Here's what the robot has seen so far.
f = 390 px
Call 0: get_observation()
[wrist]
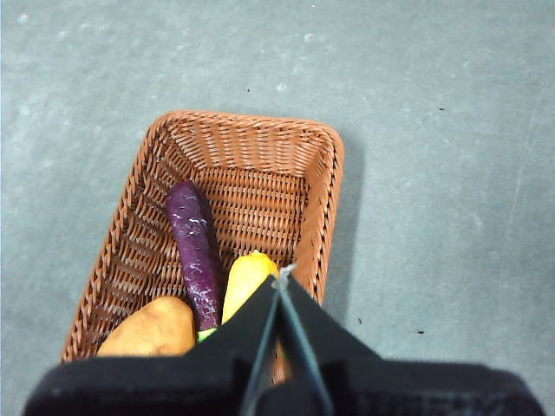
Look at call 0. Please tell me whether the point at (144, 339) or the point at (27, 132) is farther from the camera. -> the point at (27, 132)
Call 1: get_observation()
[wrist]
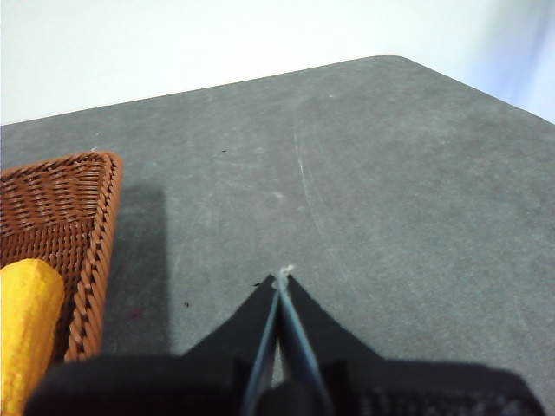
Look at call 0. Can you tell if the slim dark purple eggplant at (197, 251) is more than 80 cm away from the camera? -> no
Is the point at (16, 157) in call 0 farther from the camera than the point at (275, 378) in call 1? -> yes
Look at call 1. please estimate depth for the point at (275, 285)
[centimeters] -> 11.6 cm
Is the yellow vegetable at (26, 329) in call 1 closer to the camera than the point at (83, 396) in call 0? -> no
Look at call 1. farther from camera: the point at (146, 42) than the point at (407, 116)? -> yes
